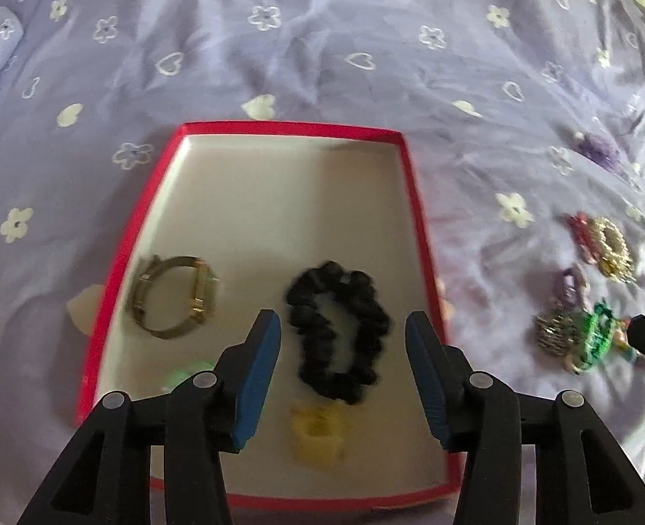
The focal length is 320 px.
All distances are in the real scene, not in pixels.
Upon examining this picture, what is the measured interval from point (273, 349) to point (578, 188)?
401 millimetres

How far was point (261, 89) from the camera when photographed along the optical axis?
327 mm

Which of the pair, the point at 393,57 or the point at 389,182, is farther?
the point at 393,57

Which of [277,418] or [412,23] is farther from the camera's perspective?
[412,23]

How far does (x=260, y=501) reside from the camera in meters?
0.13

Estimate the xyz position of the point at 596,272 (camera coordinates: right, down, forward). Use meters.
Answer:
(0.278, 0.017, 0.243)

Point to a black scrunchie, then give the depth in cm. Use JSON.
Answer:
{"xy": [339, 330], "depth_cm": 19.4}

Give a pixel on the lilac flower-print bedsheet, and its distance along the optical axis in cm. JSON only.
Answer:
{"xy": [305, 22], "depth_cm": 35.0}

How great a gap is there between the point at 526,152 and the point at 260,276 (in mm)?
328

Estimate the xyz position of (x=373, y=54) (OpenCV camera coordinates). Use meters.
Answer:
(0.063, -0.267, 0.354)

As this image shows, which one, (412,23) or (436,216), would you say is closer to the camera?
(436,216)

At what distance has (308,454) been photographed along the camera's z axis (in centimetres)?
14.8

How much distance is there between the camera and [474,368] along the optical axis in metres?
0.19

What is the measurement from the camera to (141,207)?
0.22 meters

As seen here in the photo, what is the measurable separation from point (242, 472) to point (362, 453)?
0.228ft

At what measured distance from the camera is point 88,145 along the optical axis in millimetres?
257

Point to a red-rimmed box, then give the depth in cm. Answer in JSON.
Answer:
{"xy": [413, 185], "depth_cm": 24.3}

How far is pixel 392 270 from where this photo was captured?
22.9 cm

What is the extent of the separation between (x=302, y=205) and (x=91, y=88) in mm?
331

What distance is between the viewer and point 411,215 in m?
0.24

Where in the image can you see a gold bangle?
(174, 298)
